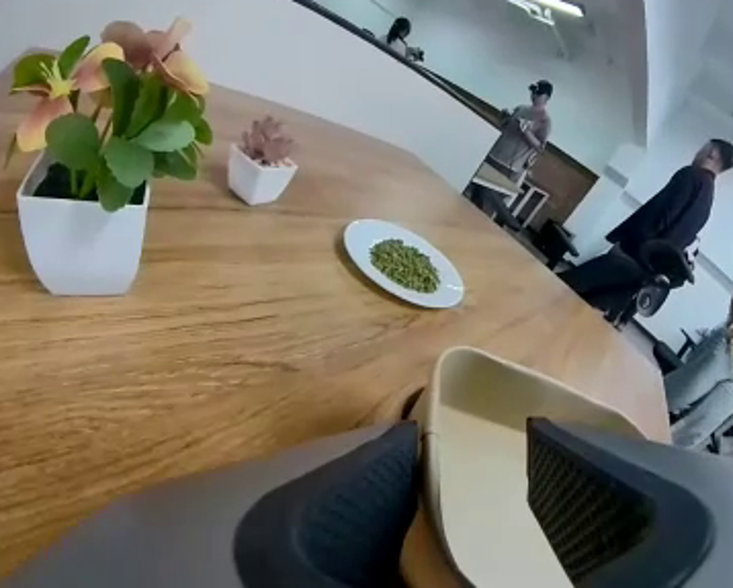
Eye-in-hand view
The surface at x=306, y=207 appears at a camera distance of 0.4 meters.
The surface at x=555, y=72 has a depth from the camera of 3.4 meters.
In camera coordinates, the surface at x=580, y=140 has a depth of 3.4 meters.
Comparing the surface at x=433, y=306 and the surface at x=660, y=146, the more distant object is the surface at x=660, y=146.
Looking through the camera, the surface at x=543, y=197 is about 4.0 meters away.
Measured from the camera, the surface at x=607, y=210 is 3.3 meters away.
